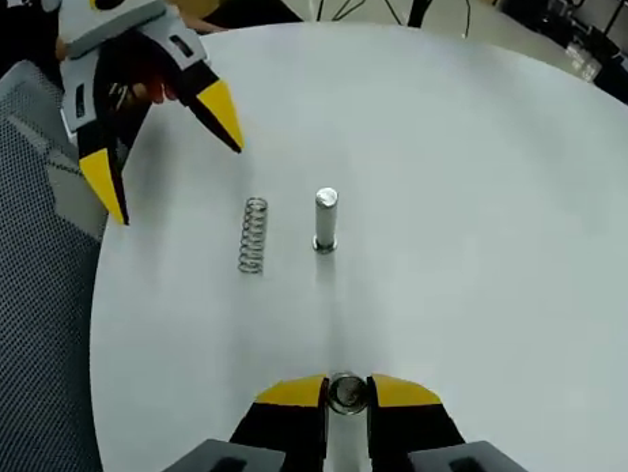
how far away is the spot at (472, 121) from the camera in this shot
[m] Roughly is fine.
0.26 m.
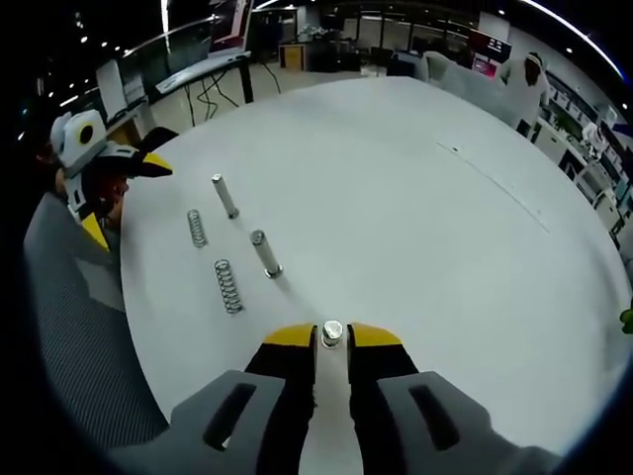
how far away is the spot at (433, 293) from the camera in this shot
[m] Roughly is fine.
0.17 m.
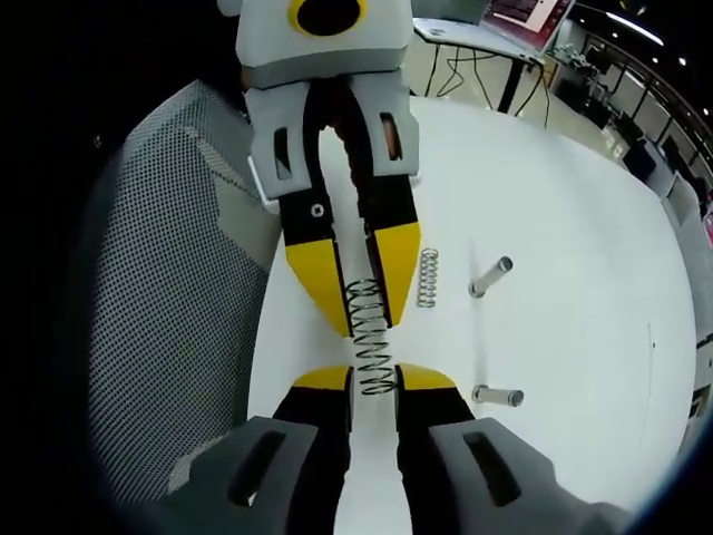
how far away is the spot at (422, 212) from the camera in this shot
[m] Roughly is fine.
0.24 m.
